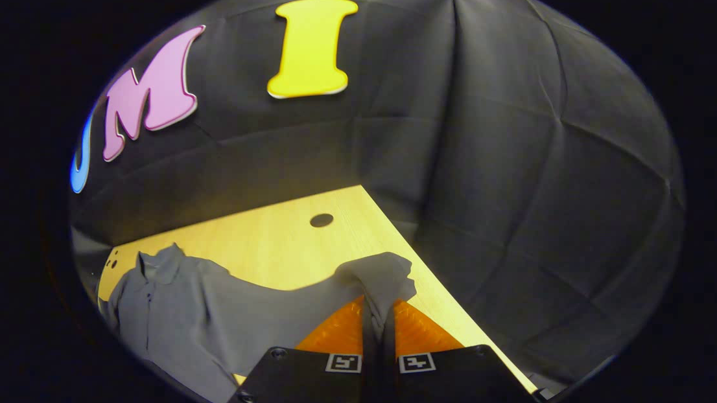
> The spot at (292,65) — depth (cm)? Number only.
31.4
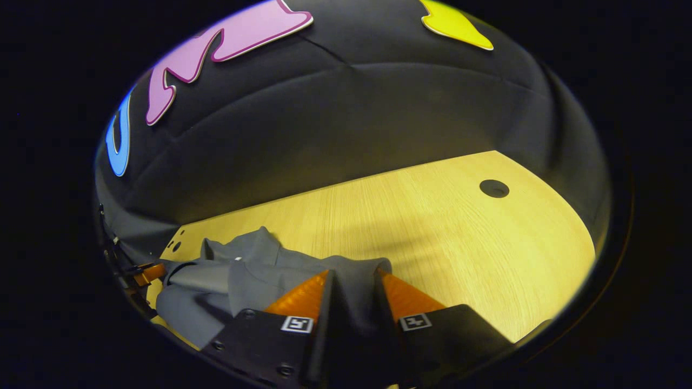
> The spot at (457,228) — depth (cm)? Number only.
17.4
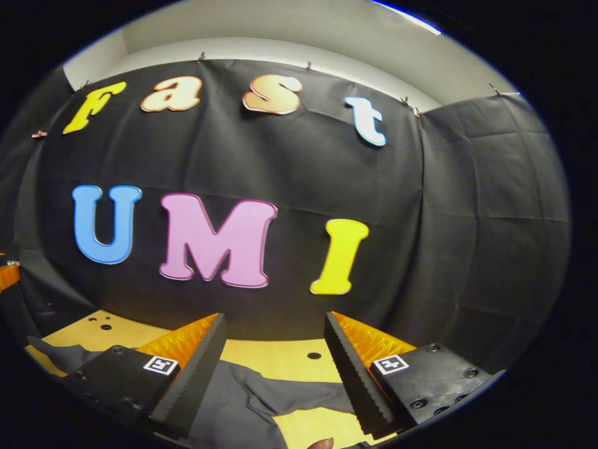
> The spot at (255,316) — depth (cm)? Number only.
63.0
